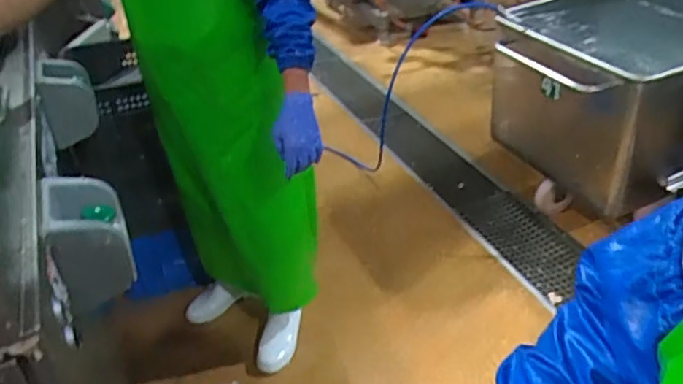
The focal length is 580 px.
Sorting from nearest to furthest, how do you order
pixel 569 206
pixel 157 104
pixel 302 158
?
pixel 302 158
pixel 157 104
pixel 569 206

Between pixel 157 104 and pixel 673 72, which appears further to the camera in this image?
pixel 673 72

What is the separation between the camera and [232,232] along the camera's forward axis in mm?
1424

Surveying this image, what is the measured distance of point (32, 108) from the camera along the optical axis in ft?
3.51

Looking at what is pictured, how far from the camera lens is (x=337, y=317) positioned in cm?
176.7

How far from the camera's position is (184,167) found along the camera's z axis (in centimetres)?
136.3

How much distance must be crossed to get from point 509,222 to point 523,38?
2.108 ft

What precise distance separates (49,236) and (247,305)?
100.4cm

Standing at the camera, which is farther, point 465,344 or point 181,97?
point 465,344

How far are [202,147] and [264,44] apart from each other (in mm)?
271

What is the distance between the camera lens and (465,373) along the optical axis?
1.57m

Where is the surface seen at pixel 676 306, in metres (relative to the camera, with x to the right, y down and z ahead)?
(0.170, 0.058, 0.295)

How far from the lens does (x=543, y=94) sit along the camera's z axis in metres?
1.81

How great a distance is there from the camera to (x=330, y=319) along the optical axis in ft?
5.79

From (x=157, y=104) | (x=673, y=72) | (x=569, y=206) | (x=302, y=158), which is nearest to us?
(x=302, y=158)

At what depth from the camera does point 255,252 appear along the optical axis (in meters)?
1.43

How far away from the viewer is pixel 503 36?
73.65 inches

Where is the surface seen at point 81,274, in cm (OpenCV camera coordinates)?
(-37.8, 11.9, 84.6)

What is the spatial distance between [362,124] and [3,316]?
2.18 m

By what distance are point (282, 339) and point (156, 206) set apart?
1.768 feet

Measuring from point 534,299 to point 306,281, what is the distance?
70.3 cm

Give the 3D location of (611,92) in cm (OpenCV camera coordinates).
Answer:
(74.0, -27.3, 159.5)

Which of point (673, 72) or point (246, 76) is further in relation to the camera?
point (673, 72)
